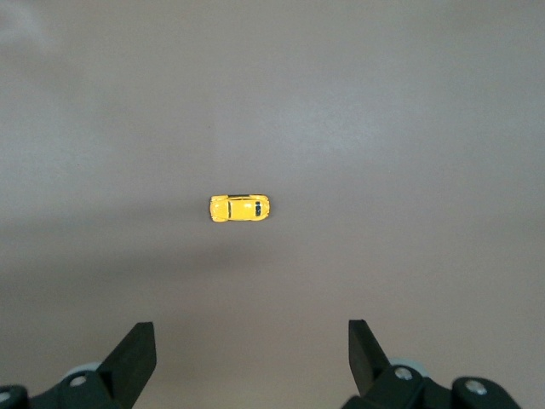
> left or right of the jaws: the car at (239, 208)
left
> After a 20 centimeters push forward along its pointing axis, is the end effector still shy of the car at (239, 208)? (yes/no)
yes
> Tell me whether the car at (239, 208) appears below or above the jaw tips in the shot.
above
